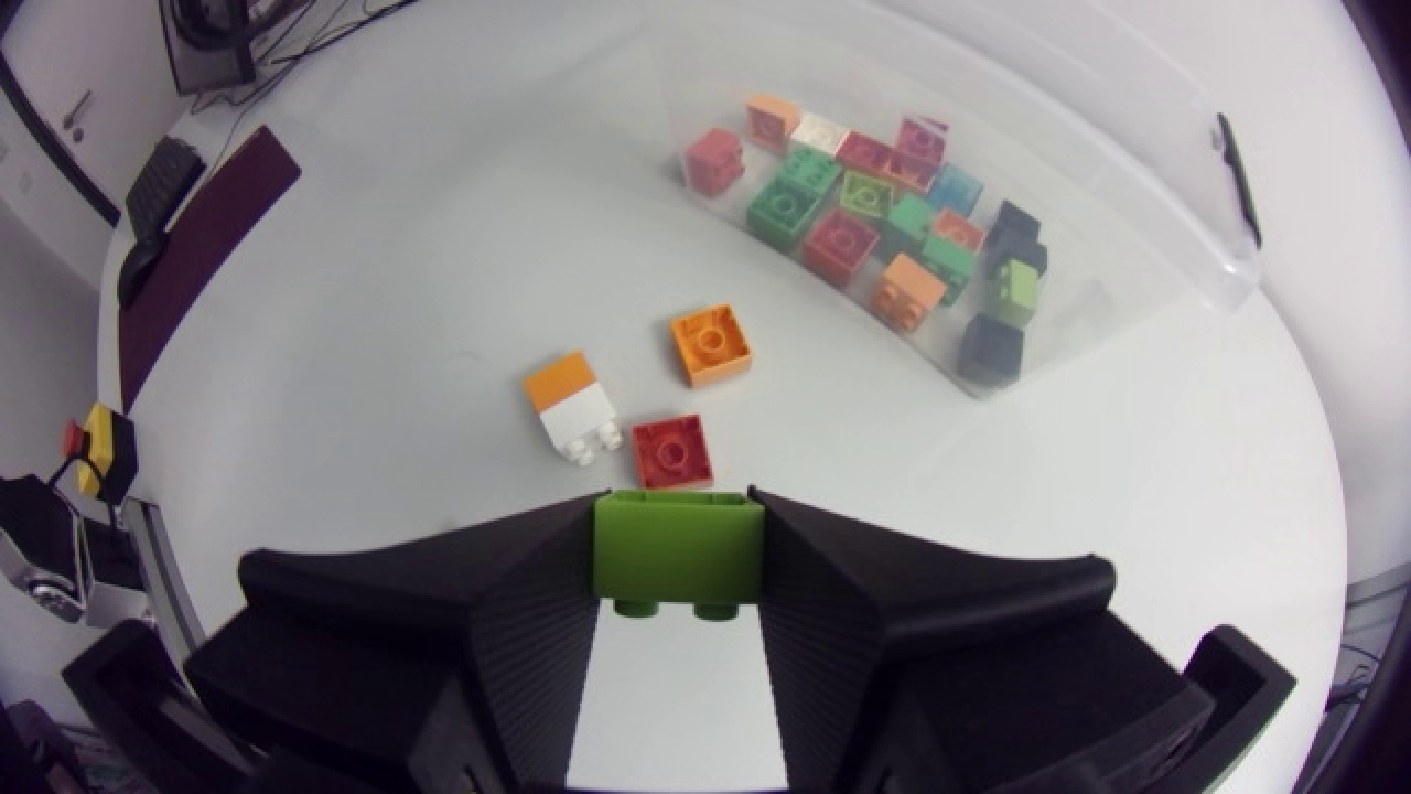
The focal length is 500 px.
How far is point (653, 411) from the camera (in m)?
0.253
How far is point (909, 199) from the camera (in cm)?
17.6
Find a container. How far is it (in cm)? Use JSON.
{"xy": [849, 100], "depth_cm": 15.4}
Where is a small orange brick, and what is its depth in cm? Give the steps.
Pixel: (708, 334)
Opposite edges: (681, 355), (742, 334)
Size in pixels = √((742 - 681)² + (355 - 334)²) = 65 px
Actual size ≈ 3.2 cm
Distance = focal length × actual size / size in pixels = 500 × 3.2 / 65 = 24.6 cm
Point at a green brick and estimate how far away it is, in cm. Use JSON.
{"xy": [781, 210], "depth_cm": 24.9}
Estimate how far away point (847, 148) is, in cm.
17.8
